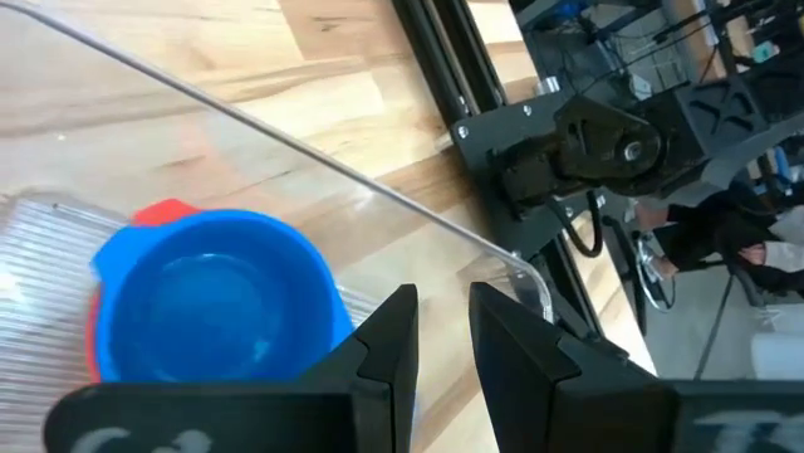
1. The blue cup at 221,310 - right of the hand or not? (yes/no)
no
2. how much further forward from fingertips to the blue cup at 221,310
No need to be exact. Reply in plain English.
6 centimeters along the approach axis.
